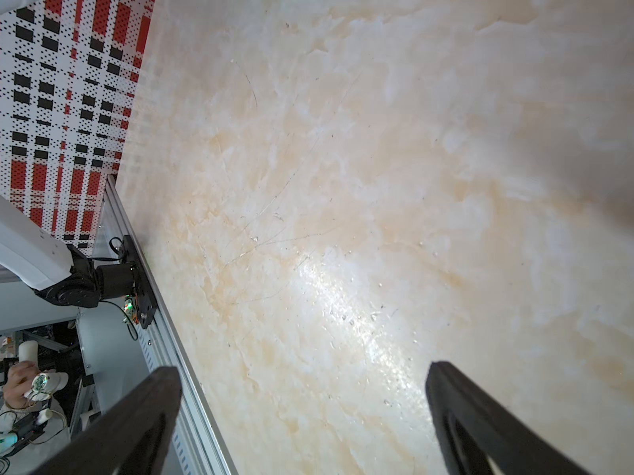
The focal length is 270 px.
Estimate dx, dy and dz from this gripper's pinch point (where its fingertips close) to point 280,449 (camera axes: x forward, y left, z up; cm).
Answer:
(19.1, 3.4, -16.3)

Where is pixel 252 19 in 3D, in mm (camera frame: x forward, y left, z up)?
(329, 83, 258)

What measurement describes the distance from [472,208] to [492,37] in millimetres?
102

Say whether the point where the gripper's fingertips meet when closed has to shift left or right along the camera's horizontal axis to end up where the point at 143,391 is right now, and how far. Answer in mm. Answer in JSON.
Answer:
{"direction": "left", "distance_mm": 46}

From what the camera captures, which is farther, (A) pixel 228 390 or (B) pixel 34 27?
(B) pixel 34 27

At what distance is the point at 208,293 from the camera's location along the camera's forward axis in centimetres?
37.3

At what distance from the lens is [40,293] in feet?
1.302

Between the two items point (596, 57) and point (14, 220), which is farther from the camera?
point (14, 220)

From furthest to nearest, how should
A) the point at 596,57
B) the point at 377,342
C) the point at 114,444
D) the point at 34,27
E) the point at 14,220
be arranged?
the point at 34,27 → the point at 14,220 → the point at 377,342 → the point at 596,57 → the point at 114,444

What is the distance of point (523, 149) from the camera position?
6.65 inches

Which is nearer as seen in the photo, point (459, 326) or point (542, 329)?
point (542, 329)

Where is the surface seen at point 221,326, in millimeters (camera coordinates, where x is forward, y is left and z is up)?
(353, 130, -113)

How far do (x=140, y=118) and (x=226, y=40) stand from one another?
30.4 cm

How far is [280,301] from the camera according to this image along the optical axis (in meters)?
0.288

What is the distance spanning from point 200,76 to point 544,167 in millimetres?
438

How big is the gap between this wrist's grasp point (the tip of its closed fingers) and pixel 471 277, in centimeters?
14.2

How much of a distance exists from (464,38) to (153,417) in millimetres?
256

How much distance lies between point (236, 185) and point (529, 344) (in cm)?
30.9

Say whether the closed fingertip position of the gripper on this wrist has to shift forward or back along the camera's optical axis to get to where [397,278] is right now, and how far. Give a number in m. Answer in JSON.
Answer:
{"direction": "forward", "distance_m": 0.118}

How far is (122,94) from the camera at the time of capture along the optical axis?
0.588 metres

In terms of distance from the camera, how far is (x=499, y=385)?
175mm

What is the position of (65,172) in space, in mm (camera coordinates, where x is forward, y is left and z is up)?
(601, 611, 147)

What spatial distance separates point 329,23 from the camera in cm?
25.7

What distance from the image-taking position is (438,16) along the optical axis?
0.197m

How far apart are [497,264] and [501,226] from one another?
0.074 feet

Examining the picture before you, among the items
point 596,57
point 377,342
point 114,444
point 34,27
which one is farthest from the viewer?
point 34,27

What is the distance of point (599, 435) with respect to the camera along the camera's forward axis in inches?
5.93
